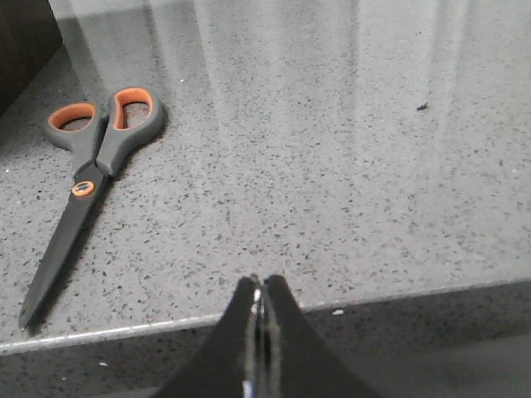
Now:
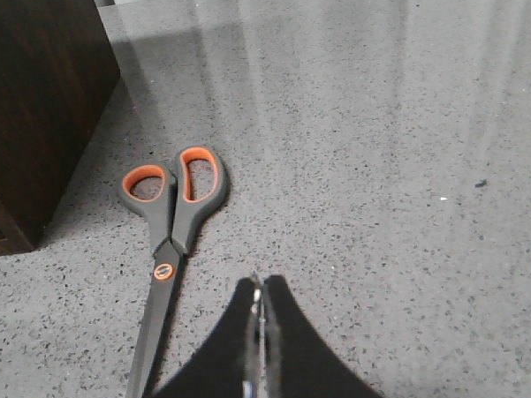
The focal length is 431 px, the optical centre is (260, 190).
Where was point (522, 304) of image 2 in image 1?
[463, 197]
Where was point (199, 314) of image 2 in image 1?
[120, 227]
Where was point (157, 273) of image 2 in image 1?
[76, 189]
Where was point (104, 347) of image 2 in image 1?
[8, 262]
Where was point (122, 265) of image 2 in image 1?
[40, 191]
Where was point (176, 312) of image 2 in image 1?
[94, 227]
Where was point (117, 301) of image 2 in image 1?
[29, 222]
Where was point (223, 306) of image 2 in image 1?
[149, 220]
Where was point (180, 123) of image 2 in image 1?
[120, 76]
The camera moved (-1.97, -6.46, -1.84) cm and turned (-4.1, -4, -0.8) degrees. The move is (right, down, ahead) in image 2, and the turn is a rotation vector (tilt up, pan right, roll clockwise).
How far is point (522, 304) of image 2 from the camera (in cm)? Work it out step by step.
Match in image 1: (463, 197)
Lens distortion: small
Without the rotation = (463, 197) rotated by (4.1, 4, 0.8) degrees = (501, 169)
Disparity in y = 169 − 304 = -135 px
Pixels from centre = 169 − 190 = -21 px
Depth = (focal length × move down − pixels from centre × move ahead) ÷ disparity = (431 × (-6.46) − (-21) × (-1.84)) ÷ (-135) = (-2784.26 − 38.64) ÷ (-135) = -2822.9 ÷ (-135) = 20.9 cm
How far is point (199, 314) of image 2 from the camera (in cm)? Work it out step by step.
Match in image 1: (120, 227)
Lens distortion: small
Without the rotation = (120, 227) rotated by (4.1, 4, 0.8) degrees = (153, 194)
Disparity in y = 194 − 314 = -120 px
Pixels from centre = 194 − 190 = 4 px
Depth = (focal length × move down − pixels from centre × move ahead) ÷ disparity = (431 × (-6.46) − 4 × (-1.84)) ÷ (-120) = (-2784.26 − (-7.36)) ÷ (-120) = -2776.9 ÷ (-120) = 23.1 cm
